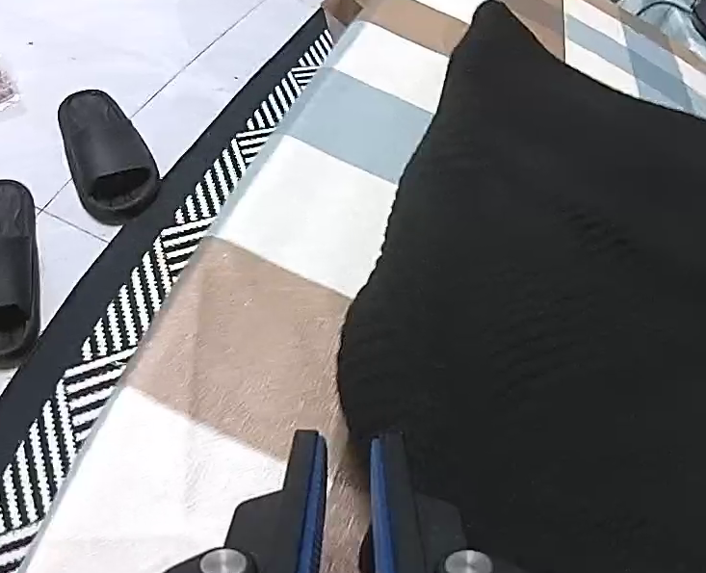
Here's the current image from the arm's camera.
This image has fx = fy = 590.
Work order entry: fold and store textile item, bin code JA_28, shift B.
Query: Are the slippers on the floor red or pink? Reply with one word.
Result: Black
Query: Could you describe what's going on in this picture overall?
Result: A gripper with two jaws reaches toward a large piece of black fabric lying on a surface with a checked cover. Beside it, a patterned border runs along the edge, and a pair of slide sandals sits on the pale tiled floor.
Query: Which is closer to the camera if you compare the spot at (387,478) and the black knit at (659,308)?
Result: the spot at (387,478)
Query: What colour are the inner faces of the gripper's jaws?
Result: Blue
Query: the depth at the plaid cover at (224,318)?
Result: around 0.21 metres
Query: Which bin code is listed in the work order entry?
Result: The bin code listed is JA_28.
